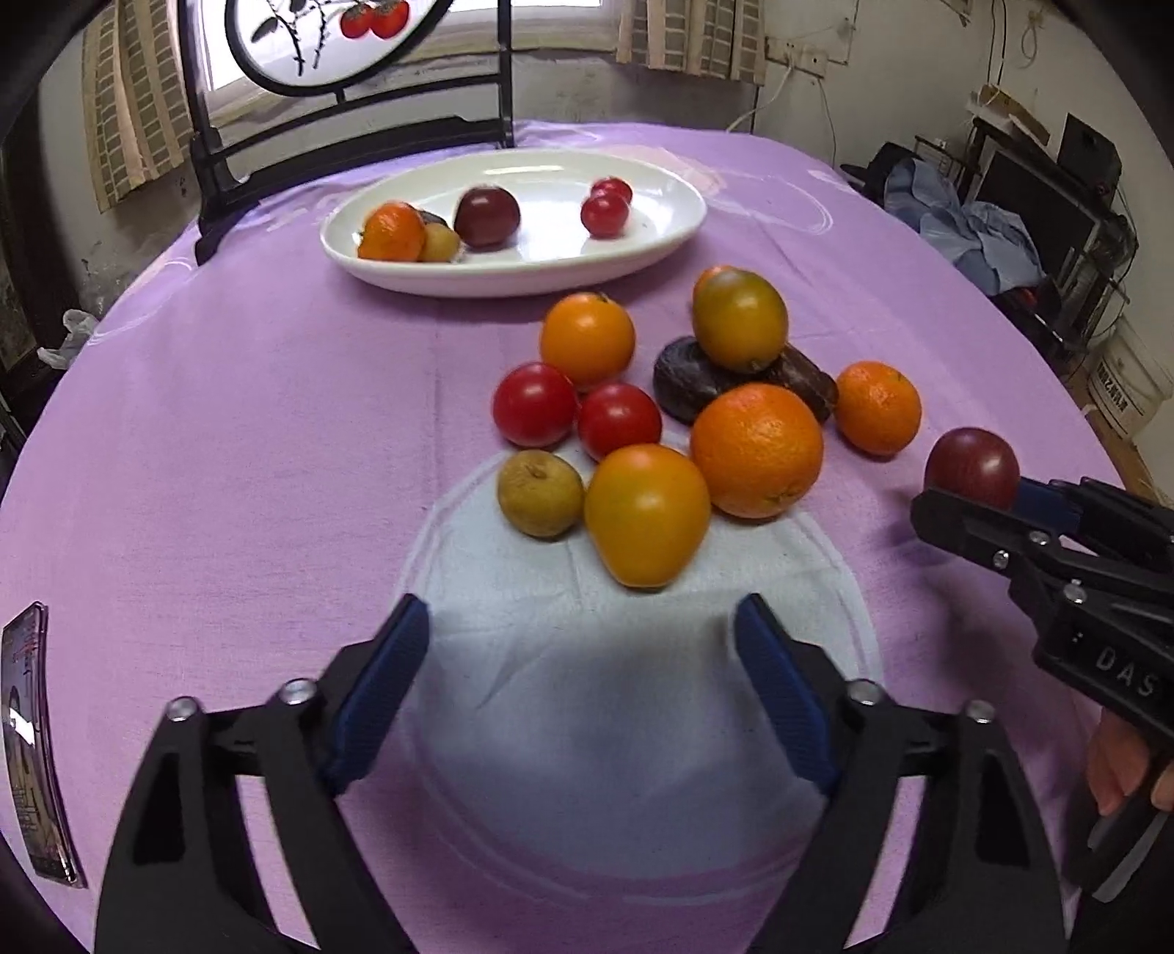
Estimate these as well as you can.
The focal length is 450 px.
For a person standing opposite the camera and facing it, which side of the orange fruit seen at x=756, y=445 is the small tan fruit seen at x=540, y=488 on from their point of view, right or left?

Right

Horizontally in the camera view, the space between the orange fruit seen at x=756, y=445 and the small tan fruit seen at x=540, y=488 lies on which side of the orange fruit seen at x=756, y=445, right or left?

Left

